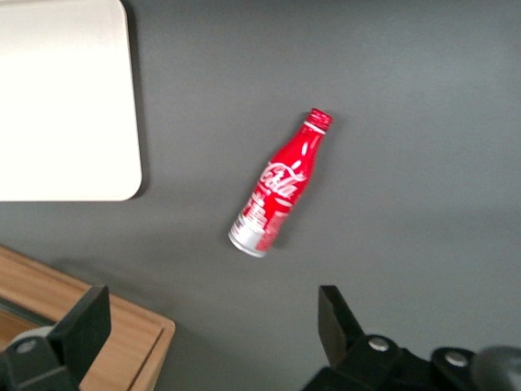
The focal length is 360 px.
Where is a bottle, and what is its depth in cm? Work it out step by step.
Pixel: (286, 175)
Edge pixels: (242, 250), (324, 112)
Size in the image = √((324 − 242)² + (250 − 112)²) = 161 px
Real size ≈ 18.8 cm
Distance from the camera = focal length × real size / size in the image = 360 × 18.8 / 161 = 42.0 cm
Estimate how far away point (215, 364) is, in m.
0.52
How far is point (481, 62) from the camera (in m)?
0.40
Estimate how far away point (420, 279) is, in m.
0.45
